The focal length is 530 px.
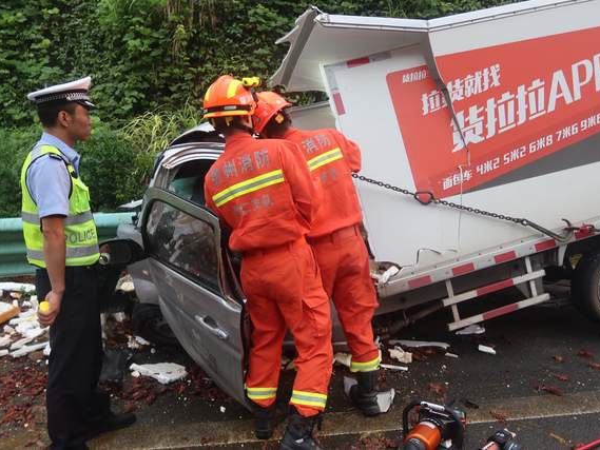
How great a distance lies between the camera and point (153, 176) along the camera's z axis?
3.93 metres

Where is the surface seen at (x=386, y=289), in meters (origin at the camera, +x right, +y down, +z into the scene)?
(0.58, 0.43, 3.55)

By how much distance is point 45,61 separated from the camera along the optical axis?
815 cm

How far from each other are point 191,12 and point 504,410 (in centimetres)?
667

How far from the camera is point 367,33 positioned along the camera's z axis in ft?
10.7

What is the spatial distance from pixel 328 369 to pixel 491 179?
68.6 inches

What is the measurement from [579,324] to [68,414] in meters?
3.83

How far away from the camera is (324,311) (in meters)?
2.96

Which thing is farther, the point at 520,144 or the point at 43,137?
the point at 520,144

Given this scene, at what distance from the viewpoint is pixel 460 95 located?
350cm

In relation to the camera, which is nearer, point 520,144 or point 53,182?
point 53,182

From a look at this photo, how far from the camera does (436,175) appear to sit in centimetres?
358

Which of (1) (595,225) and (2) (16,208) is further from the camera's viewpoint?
(2) (16,208)

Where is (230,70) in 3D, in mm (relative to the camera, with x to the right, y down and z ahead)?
(-1016, -2262, 7722)

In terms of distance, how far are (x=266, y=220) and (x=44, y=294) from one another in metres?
1.29

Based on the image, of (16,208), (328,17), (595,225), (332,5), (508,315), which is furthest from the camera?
(332,5)

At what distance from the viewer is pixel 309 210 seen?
286 centimetres

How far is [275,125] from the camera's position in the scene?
323 centimetres

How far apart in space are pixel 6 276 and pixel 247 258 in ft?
11.1

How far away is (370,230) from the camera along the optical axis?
3616 millimetres

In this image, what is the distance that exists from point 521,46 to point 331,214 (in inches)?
68.3

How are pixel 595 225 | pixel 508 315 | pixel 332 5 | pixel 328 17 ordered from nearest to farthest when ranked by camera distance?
pixel 328 17, pixel 595 225, pixel 508 315, pixel 332 5

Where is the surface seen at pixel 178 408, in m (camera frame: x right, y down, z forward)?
(-0.80, 1.22, 3.51)
